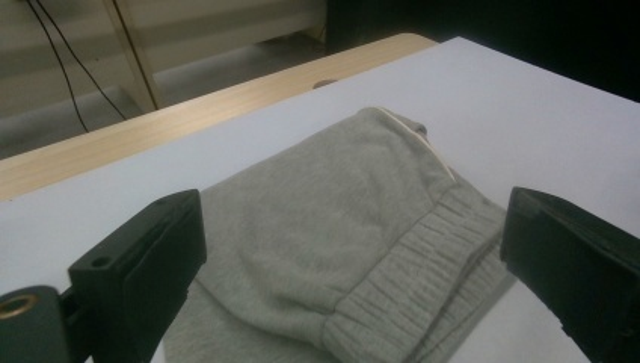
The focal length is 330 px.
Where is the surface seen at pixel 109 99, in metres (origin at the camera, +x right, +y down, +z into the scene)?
(-0.806, -0.315, 1.242)

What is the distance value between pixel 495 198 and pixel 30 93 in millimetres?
1380

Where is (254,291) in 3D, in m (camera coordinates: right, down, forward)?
(-0.040, 0.067, 0.199)

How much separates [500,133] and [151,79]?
4.536 ft

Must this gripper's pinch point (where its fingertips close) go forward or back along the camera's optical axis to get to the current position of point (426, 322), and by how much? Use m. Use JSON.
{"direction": "forward", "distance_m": 0.055}

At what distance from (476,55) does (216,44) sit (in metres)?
1.259

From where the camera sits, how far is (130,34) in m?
1.204

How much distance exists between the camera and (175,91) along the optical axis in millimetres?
1497

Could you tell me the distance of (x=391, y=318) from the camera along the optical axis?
168 mm

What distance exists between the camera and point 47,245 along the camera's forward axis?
0.782ft

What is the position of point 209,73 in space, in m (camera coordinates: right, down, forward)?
(-0.556, -0.540, 1.631)

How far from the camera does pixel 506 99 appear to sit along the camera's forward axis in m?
0.395

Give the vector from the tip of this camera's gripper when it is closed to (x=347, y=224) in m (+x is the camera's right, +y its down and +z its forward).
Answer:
(0.010, 0.023, 0.117)

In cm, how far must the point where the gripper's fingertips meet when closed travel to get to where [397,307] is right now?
9.0

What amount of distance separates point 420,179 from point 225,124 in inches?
8.37

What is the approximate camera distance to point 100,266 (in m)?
0.061

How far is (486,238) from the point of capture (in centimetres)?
19.5

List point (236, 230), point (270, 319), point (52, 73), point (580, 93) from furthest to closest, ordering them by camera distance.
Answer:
point (52, 73)
point (580, 93)
point (236, 230)
point (270, 319)

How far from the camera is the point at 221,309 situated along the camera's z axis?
0.677 ft

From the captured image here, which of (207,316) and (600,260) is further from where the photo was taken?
(207,316)

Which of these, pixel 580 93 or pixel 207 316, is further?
pixel 580 93

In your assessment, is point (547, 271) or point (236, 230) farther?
point (236, 230)

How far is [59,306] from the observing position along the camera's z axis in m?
0.056

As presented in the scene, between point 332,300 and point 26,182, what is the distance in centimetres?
32.3

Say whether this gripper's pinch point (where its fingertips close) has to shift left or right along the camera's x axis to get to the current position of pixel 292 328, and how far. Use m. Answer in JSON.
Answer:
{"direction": "left", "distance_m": 0.025}

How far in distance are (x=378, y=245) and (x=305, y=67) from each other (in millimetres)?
359

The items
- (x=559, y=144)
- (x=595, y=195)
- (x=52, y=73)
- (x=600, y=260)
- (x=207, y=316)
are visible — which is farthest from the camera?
(x=52, y=73)
